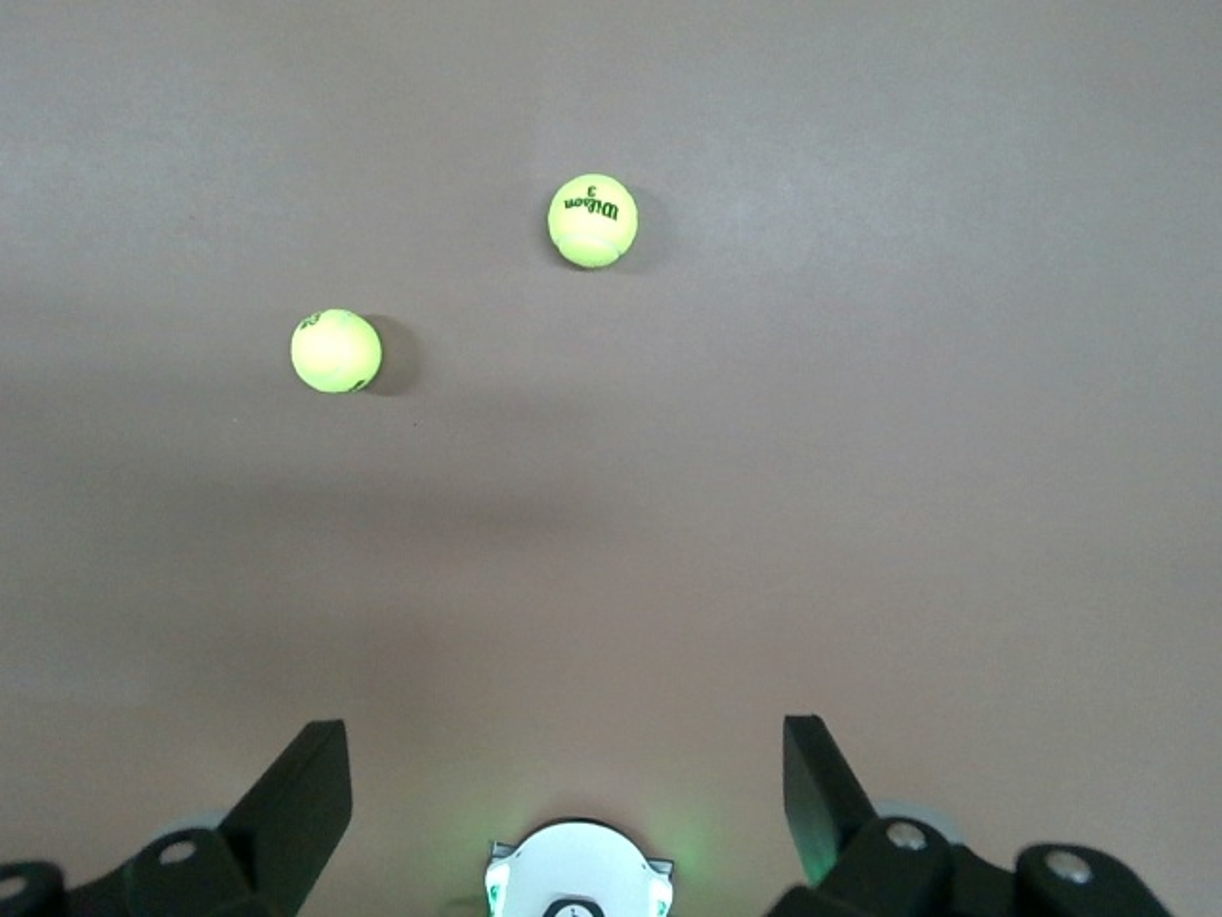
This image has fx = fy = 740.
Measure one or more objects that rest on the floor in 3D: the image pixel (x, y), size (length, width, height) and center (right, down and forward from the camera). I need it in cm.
- yellow tennis ball: [331, 350]; [6.1, 6.0, 6.5]; [-21.6, -8.8, 59.8] cm

